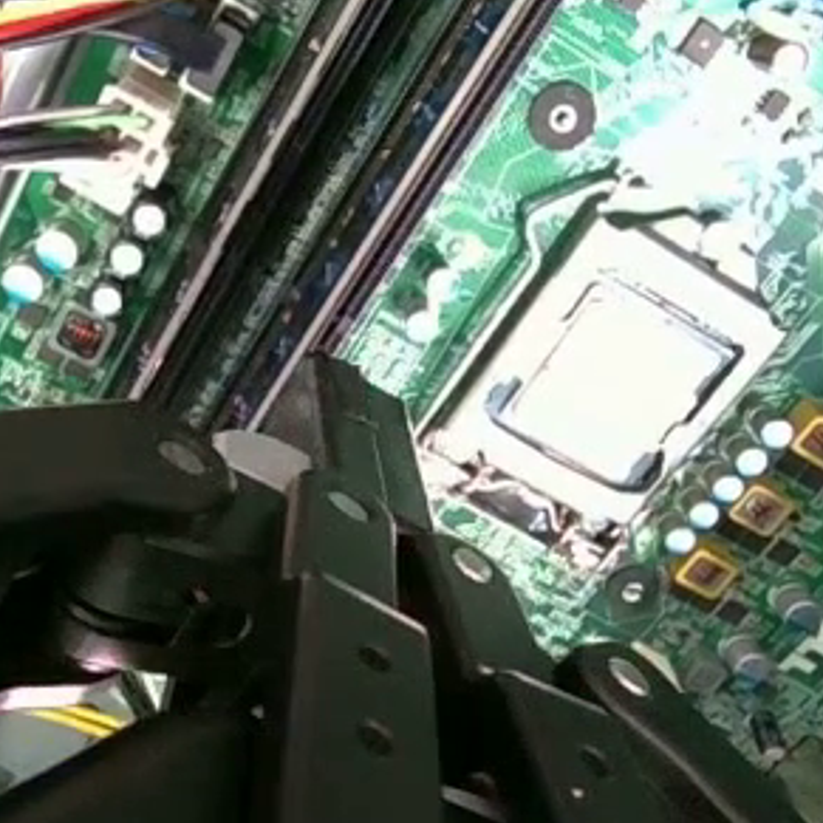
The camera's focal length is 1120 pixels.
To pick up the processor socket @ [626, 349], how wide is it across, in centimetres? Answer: Approximately 4.8 cm.
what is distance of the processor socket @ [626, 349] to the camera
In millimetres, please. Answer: Its depth is about 218 mm.
